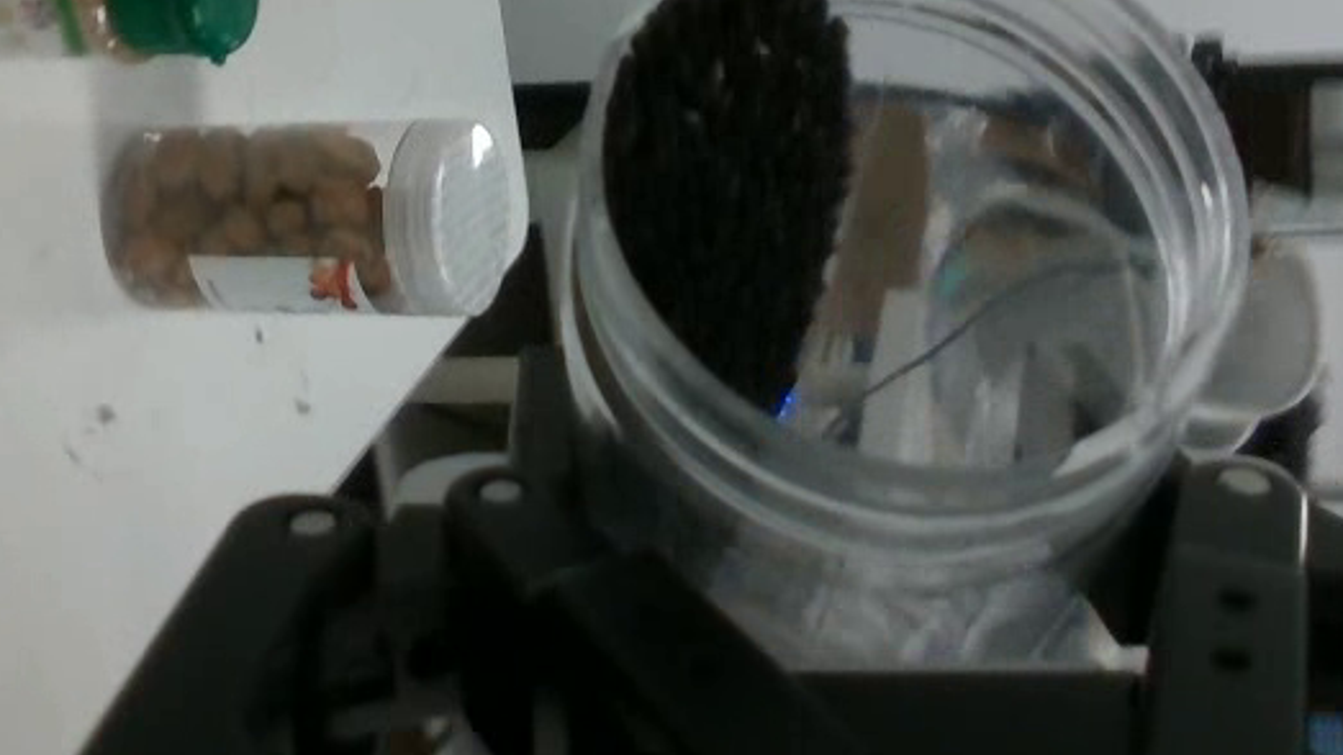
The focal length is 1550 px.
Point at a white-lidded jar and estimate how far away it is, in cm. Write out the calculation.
Location: (358, 219)
Opposite edges: (103, 219), (509, 219)
Size in pixels = 509 - 103 = 406 px
True size ≈ 13.2 cm
Distance from the camera = focal length × true size / size in pixels = 1550 × 13.2 / 406 = 50.4 cm
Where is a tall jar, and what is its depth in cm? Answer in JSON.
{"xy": [848, 489], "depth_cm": 14.2}
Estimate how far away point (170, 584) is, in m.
0.541
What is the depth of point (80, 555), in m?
0.495
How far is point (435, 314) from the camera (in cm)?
49.3
